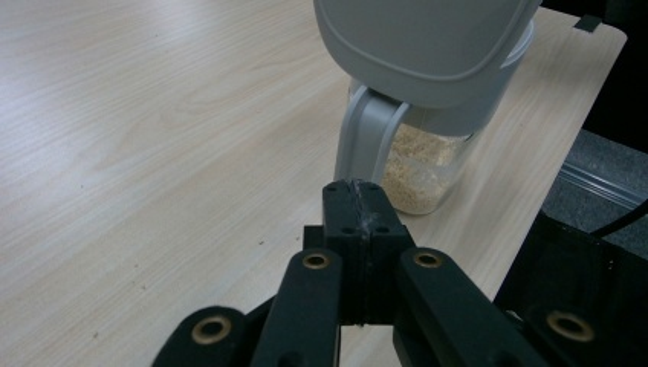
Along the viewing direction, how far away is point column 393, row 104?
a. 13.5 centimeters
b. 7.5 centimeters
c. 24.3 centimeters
a.
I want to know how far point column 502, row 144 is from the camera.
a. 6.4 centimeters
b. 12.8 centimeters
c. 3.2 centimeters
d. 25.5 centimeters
d.
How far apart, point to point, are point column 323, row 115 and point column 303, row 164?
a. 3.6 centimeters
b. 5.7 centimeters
b.
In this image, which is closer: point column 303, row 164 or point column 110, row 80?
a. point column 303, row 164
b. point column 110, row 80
a.
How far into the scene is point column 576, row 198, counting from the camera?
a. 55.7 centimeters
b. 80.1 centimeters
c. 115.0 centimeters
c.
